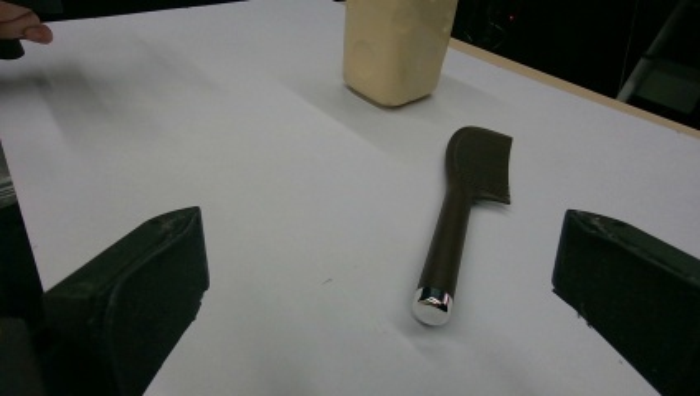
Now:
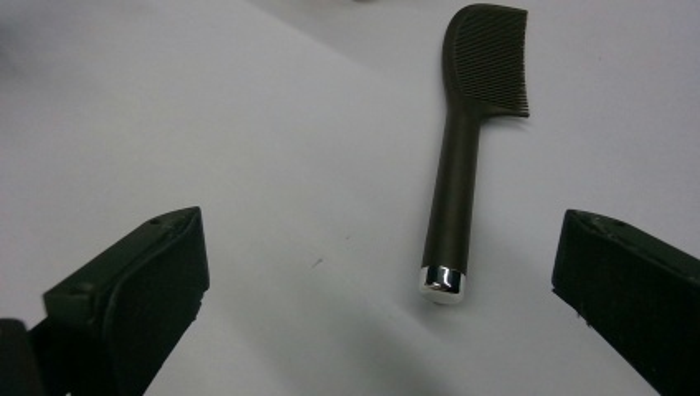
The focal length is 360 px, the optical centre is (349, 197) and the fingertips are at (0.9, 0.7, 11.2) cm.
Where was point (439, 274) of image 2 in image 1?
[432, 293]
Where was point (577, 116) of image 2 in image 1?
[548, 212]
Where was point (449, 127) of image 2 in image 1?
[448, 198]
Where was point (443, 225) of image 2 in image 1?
[437, 259]
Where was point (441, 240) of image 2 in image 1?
[435, 269]
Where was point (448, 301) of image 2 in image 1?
[435, 321]
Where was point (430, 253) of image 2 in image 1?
[425, 277]
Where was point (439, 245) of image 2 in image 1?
[434, 272]
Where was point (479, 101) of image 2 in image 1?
[472, 187]
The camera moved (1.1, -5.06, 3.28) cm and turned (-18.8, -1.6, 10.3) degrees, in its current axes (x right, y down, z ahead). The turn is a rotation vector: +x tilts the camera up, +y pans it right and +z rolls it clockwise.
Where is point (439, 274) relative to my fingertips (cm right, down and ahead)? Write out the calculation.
In image 1: (432, 293)
Lens distortion: small
Without the rotation = (432, 293) rotated by (18.8, 1.6, -10.3) degrees = (446, 157)
Disparity in y = 157 - 274 = -117 px
Pixels from centre = 157 - 197 = -40 px
Depth = (focal length * move down - pixels from centre * move ahead) / disparity = (360 * (-5.06) - (-40) * 3.28) / (-117) = (-1821.6 - (-131.2)) / (-117) = -1690.4 / (-117) = 14.4 cm
Right of the camera = (x - centre x) * depth / focal length = (439 - 349) * 14.4 / 360 = 3.6 cm
Down from the camera = (y - centre y) * depth / focal length = (274 - 197) * 14.4 / 360 = 3.1 cm
Offset = (right, down, depth) - fingertips = (3.6, 3.1, 14.4) - (0.9, 0.7, 11.2) = (2.7, 2.4, 3.2) cm
Between the fingers? no
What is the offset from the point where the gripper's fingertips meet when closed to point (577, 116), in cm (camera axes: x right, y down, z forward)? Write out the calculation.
In image 1: (548, 212)
Lens distortion: small
Without the rotation = (548, 212) rotated by (18.8, 1.6, -10.3) degrees = (562, 50)
Disparity in y = 50 - 116 = -66 px
Pixels from centre = 50 - 197 = -147 px
Depth = (focal length * move down - pixels from centre * move ahead) / disparity = (360 * (-5.06) - (-147) * 3.28) / (-66) = (-1821.6 - (-482.16)) / (-66) = -1339.44 / (-66) = 20.3 cm
Right of the camera = (x - centre x) * depth / focal length = (577 - 349) * 20.3 / 360 = 12.9 cm
Down from the camera = (y - centre y) * depth / focal length = (116 - 197) * 20.3 / 360 = -4.6 cm
Offset = (right, down, depth) - fingertips = (12.9, -4.6, 20.3) - (0.9, 0.7, 11.2) = (12.0, -5.3, 9.1) cm
Between the fingers? no
